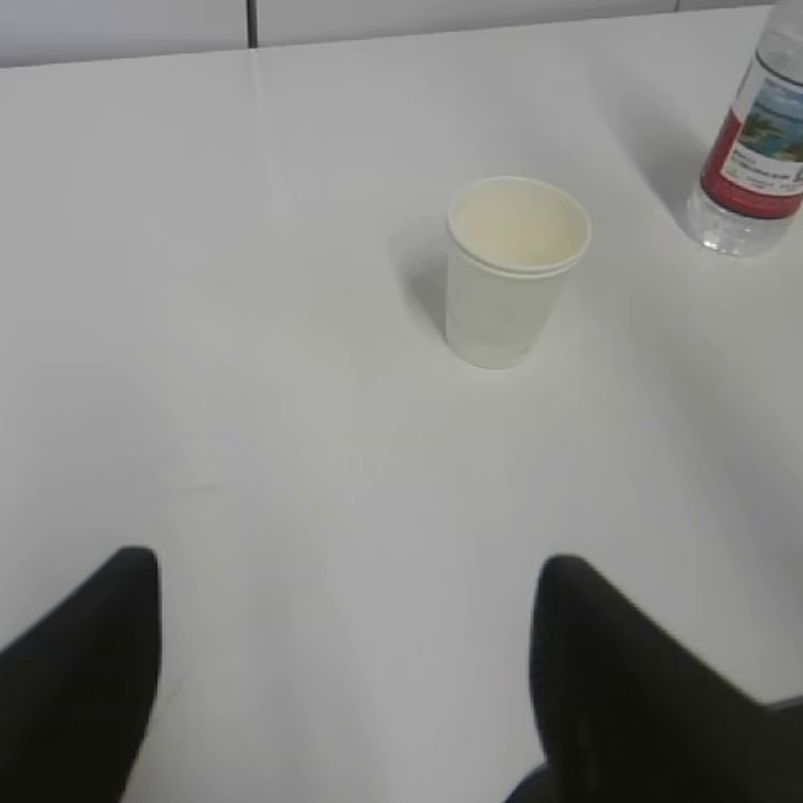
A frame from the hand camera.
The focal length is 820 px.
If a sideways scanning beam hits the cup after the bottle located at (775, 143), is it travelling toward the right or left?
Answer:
left
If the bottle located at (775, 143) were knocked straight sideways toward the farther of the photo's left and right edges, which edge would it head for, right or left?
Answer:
left
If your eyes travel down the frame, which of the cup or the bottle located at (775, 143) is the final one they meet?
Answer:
the cup
